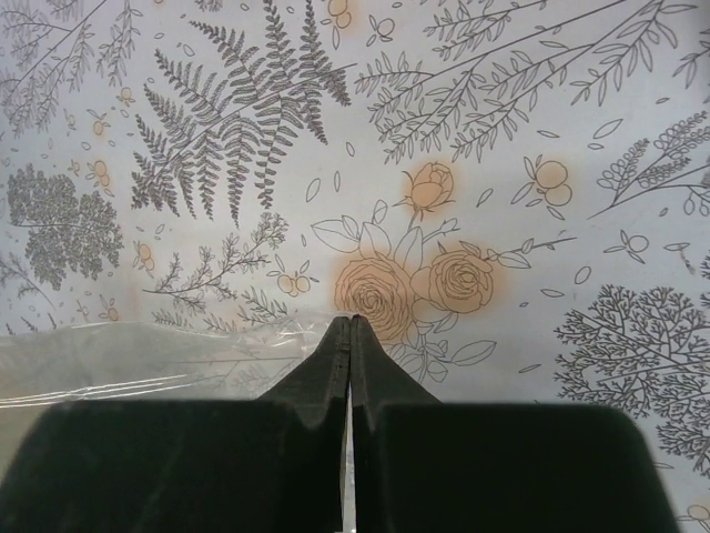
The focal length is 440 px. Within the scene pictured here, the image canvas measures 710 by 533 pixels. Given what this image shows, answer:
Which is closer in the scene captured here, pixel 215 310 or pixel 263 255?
pixel 263 255

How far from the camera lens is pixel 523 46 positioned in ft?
0.489

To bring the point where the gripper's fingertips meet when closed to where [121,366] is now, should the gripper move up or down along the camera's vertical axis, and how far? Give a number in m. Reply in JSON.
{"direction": "down", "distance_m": 0.046}

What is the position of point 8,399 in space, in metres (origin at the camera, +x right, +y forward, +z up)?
(-0.256, 0.318, -0.094)

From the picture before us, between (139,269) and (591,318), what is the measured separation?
9.75 inches

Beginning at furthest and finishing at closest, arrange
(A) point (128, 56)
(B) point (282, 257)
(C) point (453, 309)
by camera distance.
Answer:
(A) point (128, 56) > (B) point (282, 257) > (C) point (453, 309)

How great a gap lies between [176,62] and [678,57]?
0.215 metres

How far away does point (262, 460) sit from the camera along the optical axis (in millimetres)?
32

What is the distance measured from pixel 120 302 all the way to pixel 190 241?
0.275ft

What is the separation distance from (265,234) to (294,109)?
61 millimetres

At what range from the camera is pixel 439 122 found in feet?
0.549

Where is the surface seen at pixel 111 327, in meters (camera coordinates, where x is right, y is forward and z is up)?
(-0.166, 0.295, -0.038)

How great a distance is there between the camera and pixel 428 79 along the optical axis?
166 mm

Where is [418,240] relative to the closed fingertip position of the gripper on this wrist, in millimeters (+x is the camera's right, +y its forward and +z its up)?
(28, 32, 32)

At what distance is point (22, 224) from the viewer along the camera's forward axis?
0.323 m

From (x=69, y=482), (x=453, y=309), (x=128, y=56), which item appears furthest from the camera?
(x=128, y=56)

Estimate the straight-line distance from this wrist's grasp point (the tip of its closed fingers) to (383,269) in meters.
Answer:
0.049

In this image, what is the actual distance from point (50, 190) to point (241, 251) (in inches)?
6.78

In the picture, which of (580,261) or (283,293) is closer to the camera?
(580,261)

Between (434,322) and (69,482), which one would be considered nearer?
(69,482)

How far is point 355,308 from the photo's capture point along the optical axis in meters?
0.202

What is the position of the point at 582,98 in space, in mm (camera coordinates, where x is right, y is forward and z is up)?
(76, 144, 58)

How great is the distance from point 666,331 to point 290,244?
156 mm

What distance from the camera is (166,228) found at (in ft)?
0.821

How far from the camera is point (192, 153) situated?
22.9 cm

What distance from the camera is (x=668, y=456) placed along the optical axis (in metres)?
0.154

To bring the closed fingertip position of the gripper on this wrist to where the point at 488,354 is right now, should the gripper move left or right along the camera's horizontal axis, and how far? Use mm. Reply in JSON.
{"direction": "right", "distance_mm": 56}
